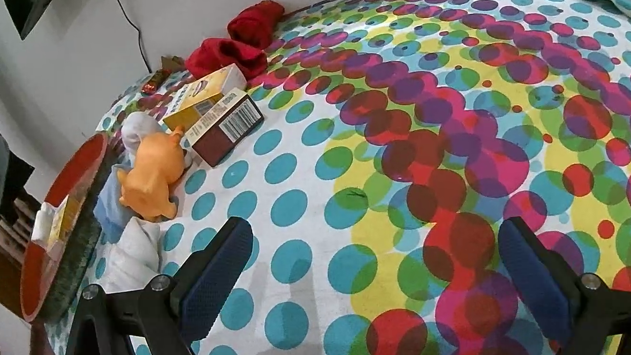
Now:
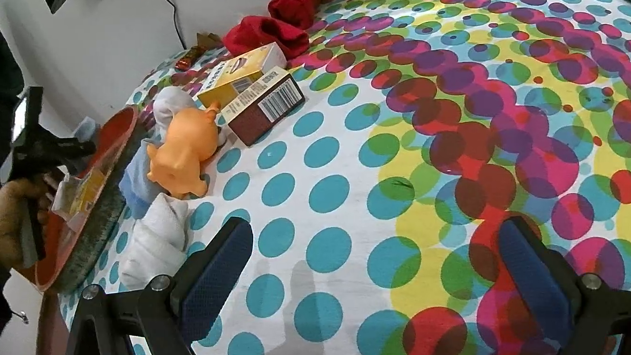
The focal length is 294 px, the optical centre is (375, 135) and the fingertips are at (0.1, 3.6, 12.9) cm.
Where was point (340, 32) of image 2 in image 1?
[297, 50]
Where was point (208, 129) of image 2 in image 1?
[174, 153]
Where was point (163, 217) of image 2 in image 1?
[137, 240]
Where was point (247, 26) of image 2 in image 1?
[208, 49]
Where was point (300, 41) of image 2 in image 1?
[259, 60]
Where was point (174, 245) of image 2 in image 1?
[149, 267]
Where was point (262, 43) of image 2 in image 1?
[221, 65]
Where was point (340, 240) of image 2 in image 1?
[301, 251]
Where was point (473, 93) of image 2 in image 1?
[423, 101]
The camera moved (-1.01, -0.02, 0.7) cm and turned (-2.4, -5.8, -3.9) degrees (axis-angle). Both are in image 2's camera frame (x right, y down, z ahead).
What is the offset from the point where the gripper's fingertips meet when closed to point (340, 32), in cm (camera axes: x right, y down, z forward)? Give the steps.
In image 1: (297, 50)
Lens distortion: small
Without the rotation = (297, 50) rotated by (2.4, 5.8, 3.9) degrees = (334, 34)
Parallax in x = 334 − 340 = -6 px, too small to triangulate
Depth by eye ≈ 29.9 cm
Right of the camera ≈ -3.7 cm
Down from the camera ≈ -11.0 cm
From the fingertips = (right, down, depth) − fingertips = (-3.7, -11.0, 29.9) − (0.1, 3.6, 12.9) = (-3.8, -14.6, 17.0) cm
Between the fingers? no
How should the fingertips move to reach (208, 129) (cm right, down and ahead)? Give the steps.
In image 1: (174, 153)
Lens distortion: too large to triangulate
Depth by eye ≈ 20.5 cm
Right of the camera ≈ -13.2 cm
Down from the camera ≈ -0.4 cm
From the fingertips = (right, down, depth) − fingertips = (-13.2, -0.4, 20.5) − (0.1, 3.6, 12.9) = (-13.3, -4.0, 7.6) cm
Between the fingers? no
